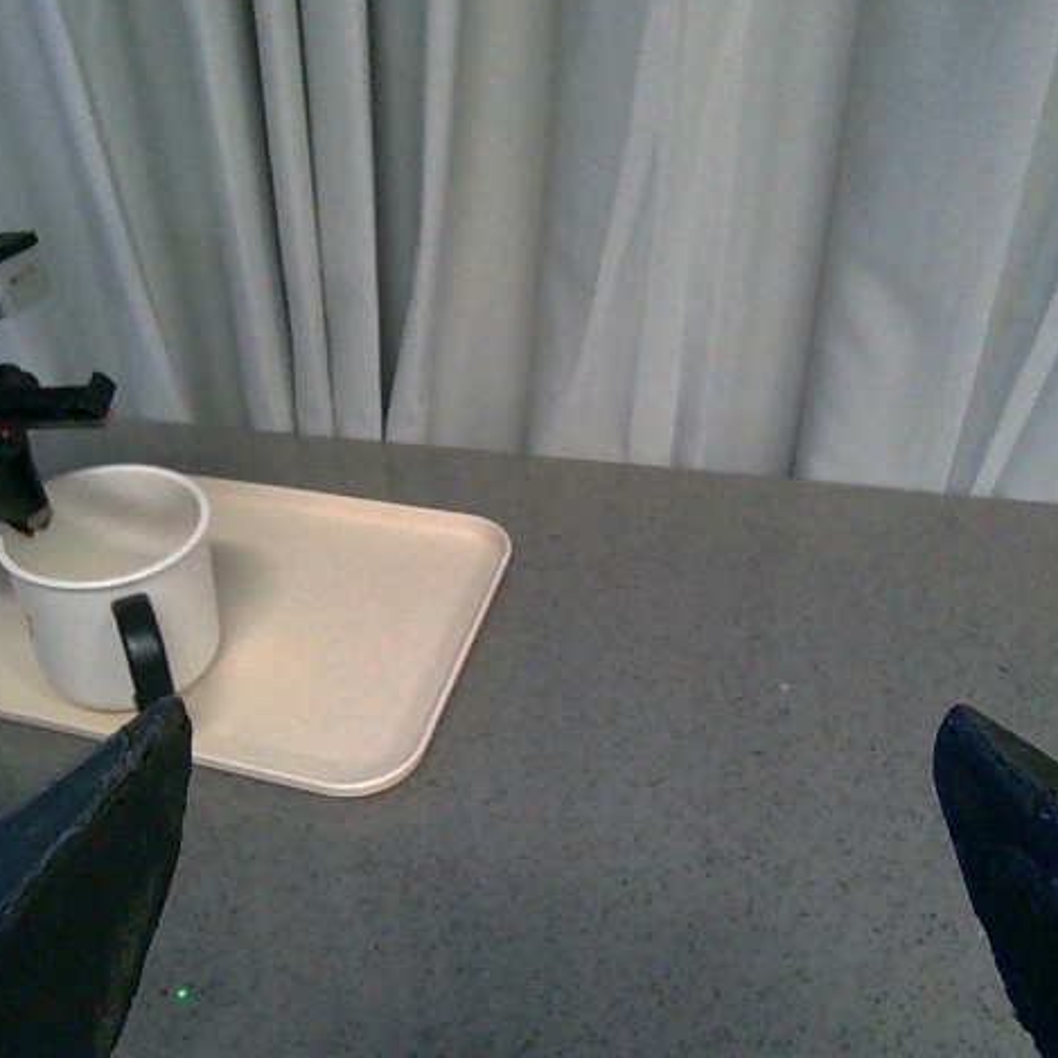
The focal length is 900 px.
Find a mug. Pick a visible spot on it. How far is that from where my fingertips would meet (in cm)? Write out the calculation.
Where the fingertips would meet: pixel (560, 729), depth ≈ 10.0 cm
Mug: pixel (145, 601), depth ≈ 38.9 cm
Forward = object depth − fingertip depth = 38.9 − 10.0 = 28.9 cm
Right of the fingertips ≈ -15.7 cm
Down from the fingertips ≈ 1.0 cm
Straight-line distance = √(forward² + right² + down²) = √(28.9² + (-15.7)² + 1.0²) = 32.9 cm
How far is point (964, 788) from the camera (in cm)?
9.4
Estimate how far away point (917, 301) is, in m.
0.526
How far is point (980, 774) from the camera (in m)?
0.091
